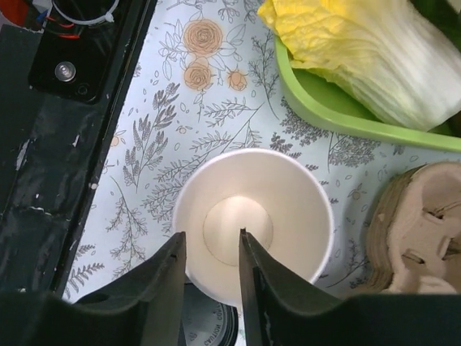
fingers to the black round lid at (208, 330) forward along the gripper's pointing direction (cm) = 0.9
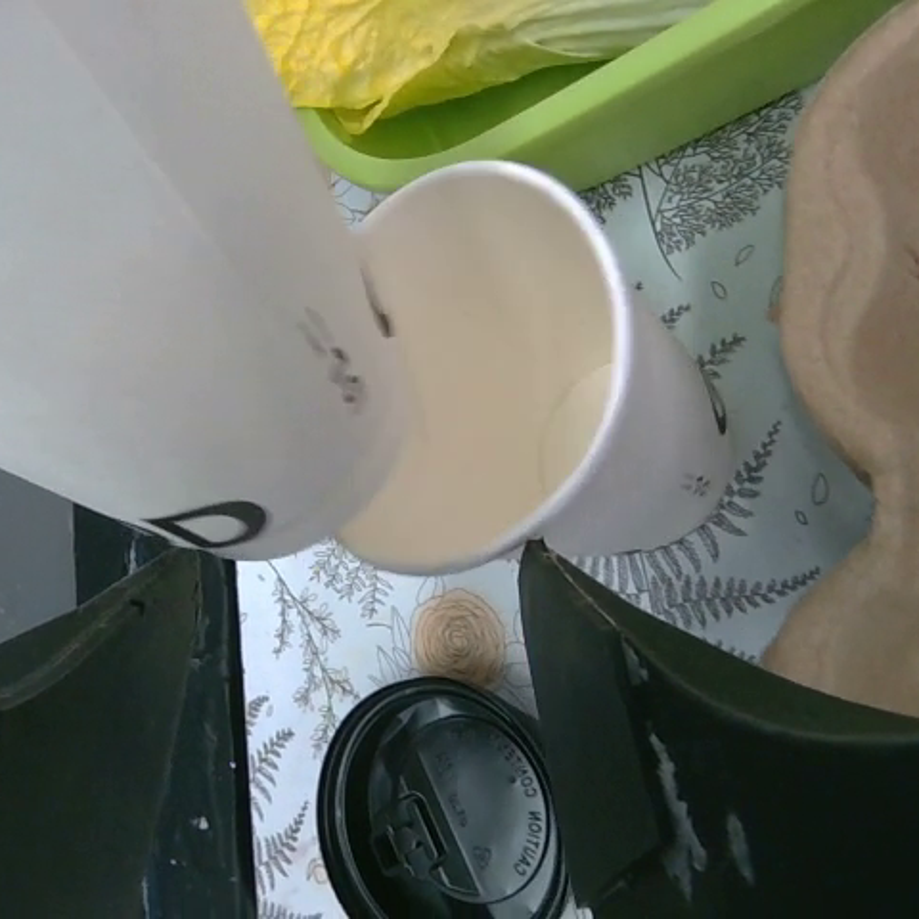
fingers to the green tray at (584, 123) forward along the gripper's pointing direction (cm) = 10.1
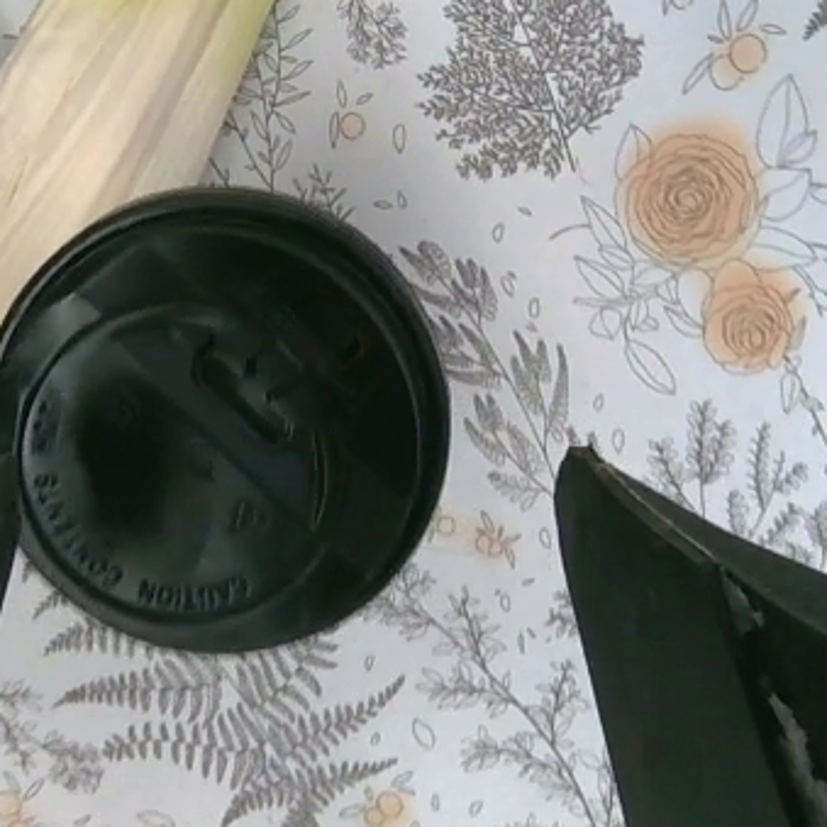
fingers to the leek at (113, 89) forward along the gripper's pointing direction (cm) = 12.3
